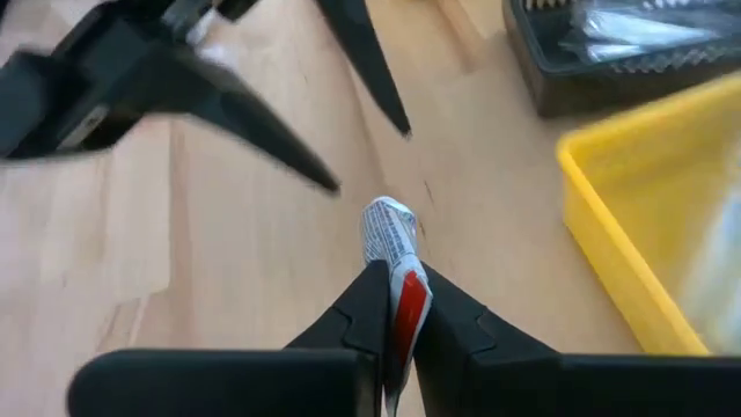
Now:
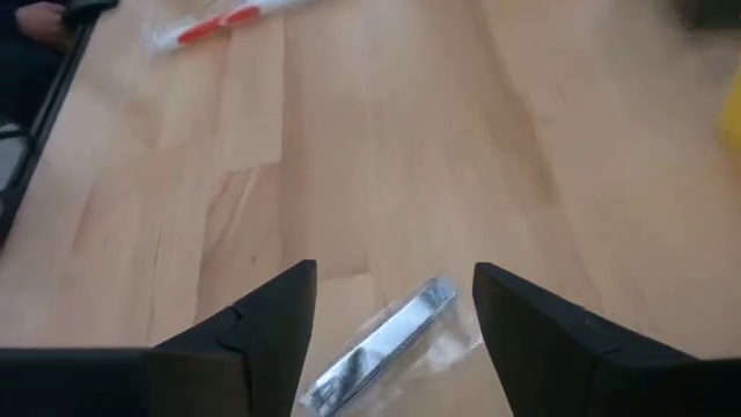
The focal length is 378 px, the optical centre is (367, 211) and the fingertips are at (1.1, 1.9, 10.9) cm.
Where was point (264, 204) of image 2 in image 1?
[154, 341]
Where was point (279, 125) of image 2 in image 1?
[167, 246]
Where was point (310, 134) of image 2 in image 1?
[198, 256]
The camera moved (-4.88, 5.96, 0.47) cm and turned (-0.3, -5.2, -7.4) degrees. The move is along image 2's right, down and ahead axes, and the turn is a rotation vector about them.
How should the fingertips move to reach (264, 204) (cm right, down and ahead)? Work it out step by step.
Same point in image 1: (154, 341)
Lens distortion: small
Corrected for the turn = (154, 341) rotated by (0.3, 5.2, 7.4) degrees = (184, 308)
Disparity in y = 308 − 204 = 104 px
Pixels from centre = 308 − 211 = 97 px
Depth = (focal length × move down − pixels from centre × move ahead) / disparity = (378 × 5.96 − 97 × 0.47) / 104 = (2252.88 − 45.59) / 104 = 2207.29 / 104 = 21.2 cm
Right of the camera = (x − centre x) × depth / focal length = (264 − 367) × 21.2 / 378 = -5.8 cm
Down from the camera = (y − centre y) × depth / focal length = (204 − 211) × 21.2 / 378 = -0.4 cm
Offset = (right, down, depth) − fingertips = (-5.8, -0.4, 21.2) − (1.1, 1.9, 10.9) = (-6.9, -2.3, 10.3) cm
Between the fingers? no
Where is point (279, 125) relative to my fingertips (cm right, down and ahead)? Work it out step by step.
Same point in image 1: (167, 246)
Lens distortion: small
Corrected for the turn = (167, 246) rotated by (0.3, 5.2, 7.4) degrees = (206, 220)
Disparity in y = 220 − 125 = 95 px
Pixels from centre = 220 − 211 = 9 px
Depth = (focal length × move down − pixels from centre × move ahead) / disparity = (378 × 5.96 − 9 × 0.47) / 95 = (2252.88 − 4.23) / 95 = 2248.65 / 95 = 23.7 cm
Right of the camera = (x − centre x) × depth / focal length = (279 − 367) × 23.7 / 378 = -5.5 cm
Down from the camera = (y − centre y) × depth / focal length = (125 − 211) × 23.7 / 378 = -5.4 cm
Offset = (right, down, depth) − fingertips = (-5.5, -5.4, 23.7) − (1.1, 1.9, 10.9) = (-6.6, -7.3, 12.8) cm
Between the fingers? no
